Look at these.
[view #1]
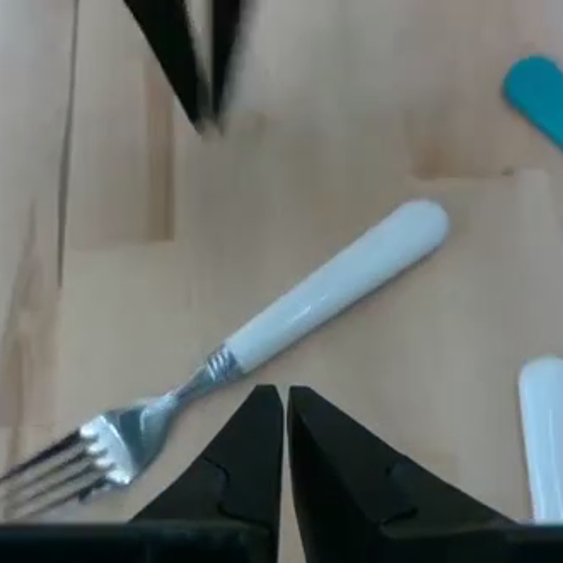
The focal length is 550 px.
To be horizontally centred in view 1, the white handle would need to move left.
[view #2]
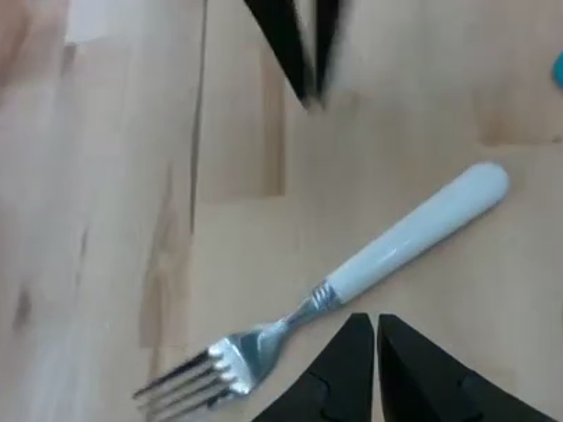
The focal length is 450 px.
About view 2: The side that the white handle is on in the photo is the right.
